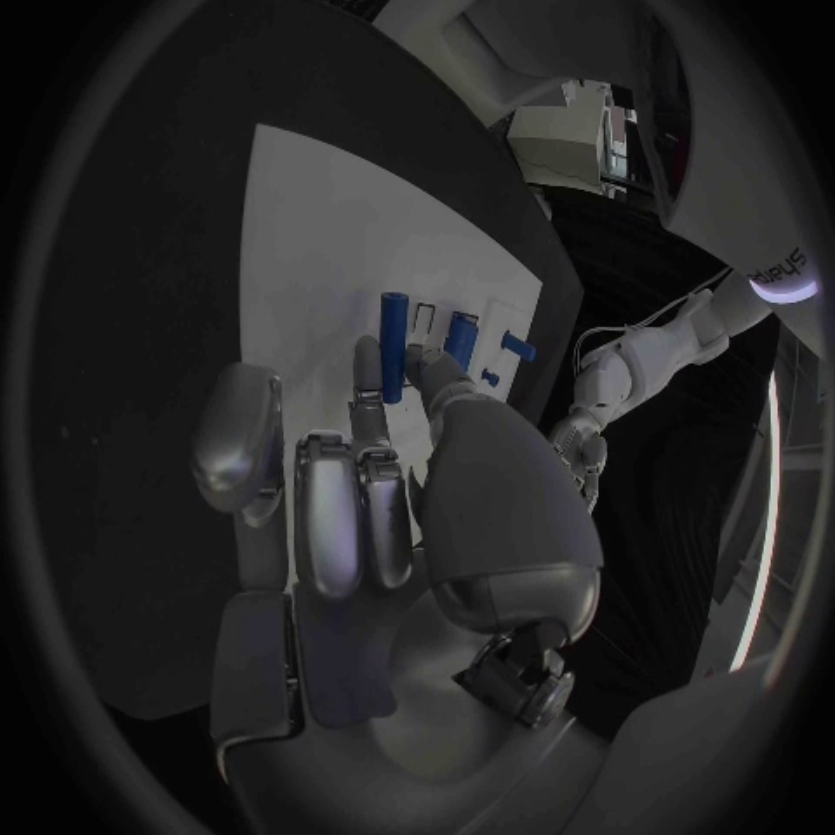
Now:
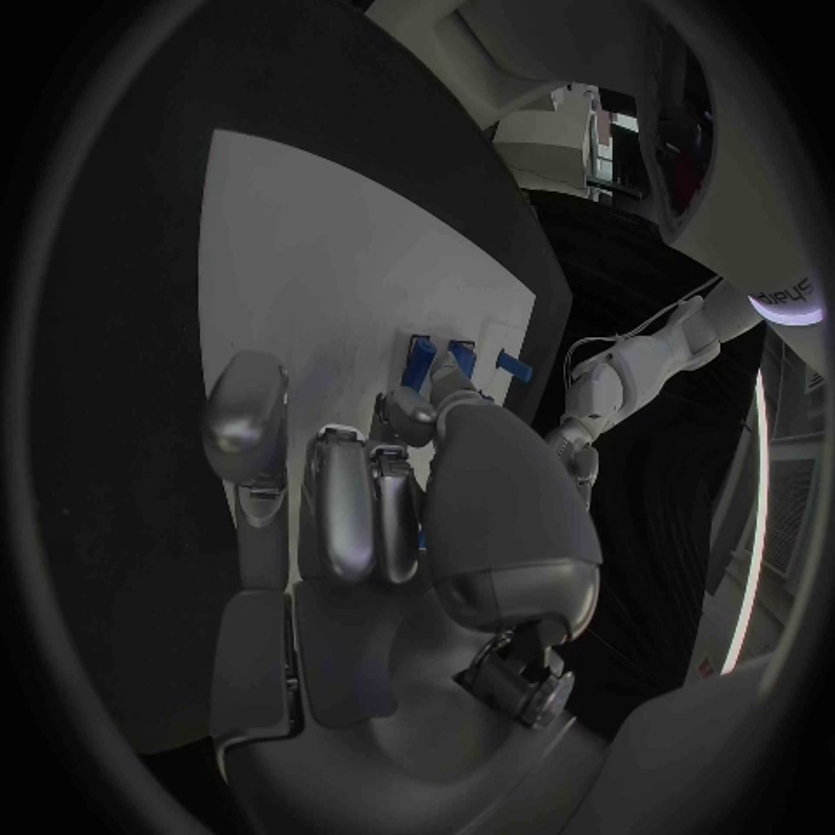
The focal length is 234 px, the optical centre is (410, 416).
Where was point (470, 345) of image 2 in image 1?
[474, 319]
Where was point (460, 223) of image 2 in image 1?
[467, 211]
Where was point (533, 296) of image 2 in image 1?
[539, 283]
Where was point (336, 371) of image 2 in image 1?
[357, 331]
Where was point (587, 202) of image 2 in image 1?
[601, 198]
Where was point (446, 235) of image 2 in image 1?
[454, 221]
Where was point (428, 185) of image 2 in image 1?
[438, 177]
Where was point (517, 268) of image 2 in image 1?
[523, 256]
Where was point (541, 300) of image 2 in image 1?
[549, 287]
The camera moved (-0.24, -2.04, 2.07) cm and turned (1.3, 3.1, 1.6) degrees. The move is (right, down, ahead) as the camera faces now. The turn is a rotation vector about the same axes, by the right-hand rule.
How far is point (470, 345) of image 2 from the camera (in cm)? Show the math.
Match in image 1: (474, 319)
Lens distortion: too large to triangulate
Depth ≈ 18.8 cm
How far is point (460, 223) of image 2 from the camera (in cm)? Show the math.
Match in image 1: (467, 211)
Lens distortion: too large to triangulate
Depth ≈ 15.5 cm
